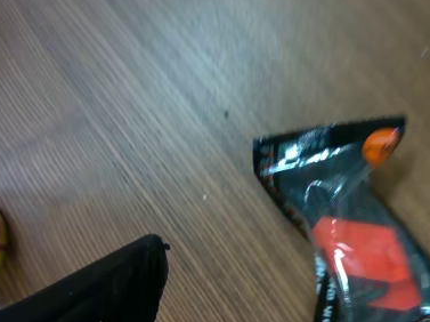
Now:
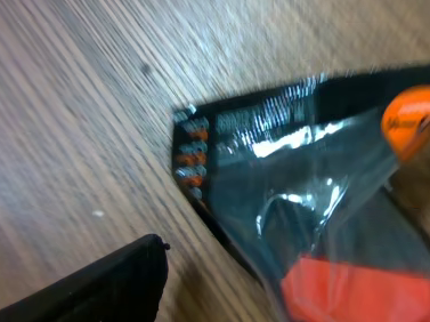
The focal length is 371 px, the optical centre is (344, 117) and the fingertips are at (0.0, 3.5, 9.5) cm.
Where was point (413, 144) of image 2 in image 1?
[379, 159]
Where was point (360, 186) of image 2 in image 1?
[352, 180]
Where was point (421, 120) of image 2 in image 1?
[382, 147]
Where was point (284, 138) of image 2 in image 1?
[314, 155]
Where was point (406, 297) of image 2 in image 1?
[376, 235]
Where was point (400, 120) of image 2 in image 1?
[372, 147]
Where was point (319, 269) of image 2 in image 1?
[332, 220]
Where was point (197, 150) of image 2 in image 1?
[269, 161]
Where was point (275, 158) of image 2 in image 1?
[310, 165]
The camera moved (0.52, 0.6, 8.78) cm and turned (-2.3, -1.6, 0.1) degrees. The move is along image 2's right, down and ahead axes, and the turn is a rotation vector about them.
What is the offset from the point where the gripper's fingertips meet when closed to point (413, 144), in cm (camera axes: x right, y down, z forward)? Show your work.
In image 1: (379, 159)
Lens distortion: small
Without the rotation = (379, 159) rotated by (2.3, 1.6, -0.1) degrees = (389, 144)
Shift in x = 389 − 413 = -24 px
Pixels from centre = 389 − 344 = 45 px
Depth = (focal length × move right − pixels from centre × move ahead) / shift = (371 × 0.52 − 45 × 8.78) / (-24) = (192.92 − 395.1) / (-24) = -202.18 / (-24) = 8.4 cm
Right of the camera = (x − centre x) × depth / focal length = (413 − 344) × 8.4 / 371 = 1.6 cm
Down from the camera = (y − centre y) × depth / focal length = (144 − 117) × 8.4 / 371 = 0.6 cm
Offset = (right, down, depth) − fingertips = (1.6, 0.6, 8.4) − (0.0, 3.5, 9.5) = (1.6, -2.9, -1.1) cm
Would the fingertips close on that exact spot? no
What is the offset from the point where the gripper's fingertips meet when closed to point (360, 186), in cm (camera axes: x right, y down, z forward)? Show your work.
In image 1: (352, 180)
Lens distortion: small
Without the rotation = (352, 180) rotated by (2.3, 1.6, -0.1) degrees = (362, 165)
Shift in y = 165 − 186 = -21 px
Pixels from centre = 165 − 117 = 48 px
Depth = (focal length × move down − pixels from centre × move ahead) / shift = (371 × 0.6 − 48 × 8.78) / (-21) = (222.6 − 421.44) / (-21) = -198.84 / (-21) = 9.5 cm
Right of the camera = (x − centre x) × depth / focal length = (360 − 344) × 9.5 / 371 = 0.4 cm
Down from the camera = (y − centre y) × depth / focal length = (186 − 117) × 9.5 / 371 = 1.8 cm
Offset = (right, down, depth) − fingertips = (0.4, 1.8, 9.5) − (0.0, 3.5, 9.5) = (0.4, -1.7, 0.0) cm
Would the fingertips close on that exact spot? maybe
